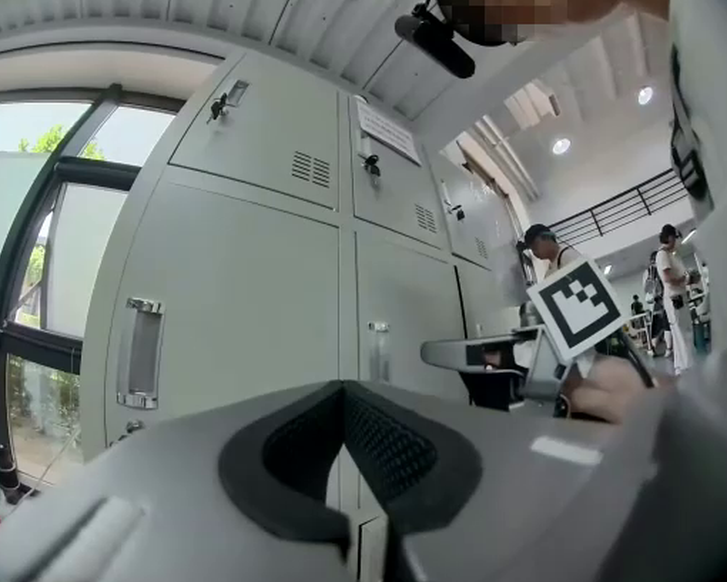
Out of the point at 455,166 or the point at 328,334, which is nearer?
the point at 328,334

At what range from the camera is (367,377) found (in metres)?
0.286

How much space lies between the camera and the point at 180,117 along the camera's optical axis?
19.9 cm

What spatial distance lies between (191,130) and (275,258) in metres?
0.243

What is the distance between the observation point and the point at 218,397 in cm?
17.9

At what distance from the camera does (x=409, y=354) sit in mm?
343

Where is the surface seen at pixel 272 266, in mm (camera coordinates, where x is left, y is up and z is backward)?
(110, 30, -247)

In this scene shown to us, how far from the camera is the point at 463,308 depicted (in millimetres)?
477

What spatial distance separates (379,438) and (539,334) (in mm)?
159

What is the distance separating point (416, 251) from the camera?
425mm

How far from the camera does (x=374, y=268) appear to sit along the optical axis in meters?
0.343

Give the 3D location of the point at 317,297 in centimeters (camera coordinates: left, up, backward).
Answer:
(6.0, -0.9, -27.2)

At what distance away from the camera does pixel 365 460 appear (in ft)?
0.275

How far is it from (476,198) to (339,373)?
85.5 cm

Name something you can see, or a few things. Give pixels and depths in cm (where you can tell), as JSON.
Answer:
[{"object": "handle", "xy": [138, 351]}, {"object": "grey locker doors", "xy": [250, 293], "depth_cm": 22.4}, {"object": "window", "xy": [6, 274]}]

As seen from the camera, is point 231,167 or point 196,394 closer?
point 196,394

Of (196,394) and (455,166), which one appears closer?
(196,394)

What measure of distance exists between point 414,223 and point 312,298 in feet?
0.971
